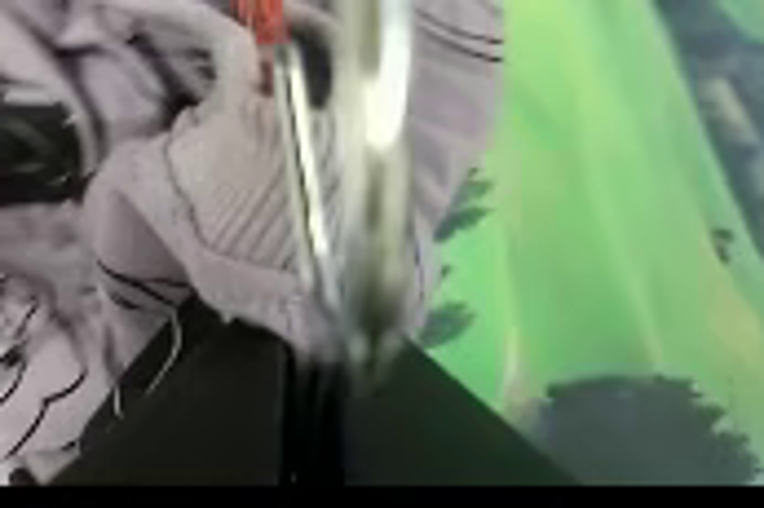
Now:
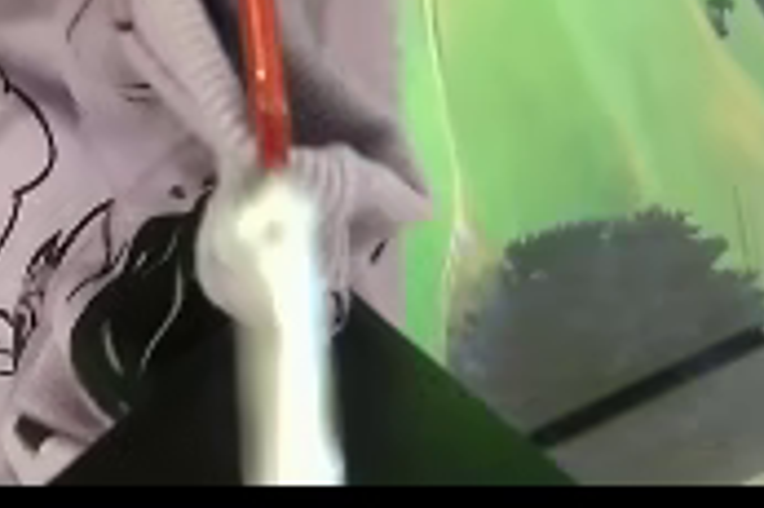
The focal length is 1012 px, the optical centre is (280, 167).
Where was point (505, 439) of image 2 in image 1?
on the gripper
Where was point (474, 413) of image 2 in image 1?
on the gripper
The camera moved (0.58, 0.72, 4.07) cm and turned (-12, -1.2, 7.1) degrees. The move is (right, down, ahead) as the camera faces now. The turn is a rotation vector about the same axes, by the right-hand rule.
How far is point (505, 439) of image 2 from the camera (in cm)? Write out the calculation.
Match in image 1: it moves with the camera, so can't triangulate
Depth by eye ≈ 11.0 cm
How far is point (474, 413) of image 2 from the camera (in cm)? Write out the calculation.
Match in image 1: it moves with the camera, so can't triangulate
Depth by eye ≈ 11.6 cm
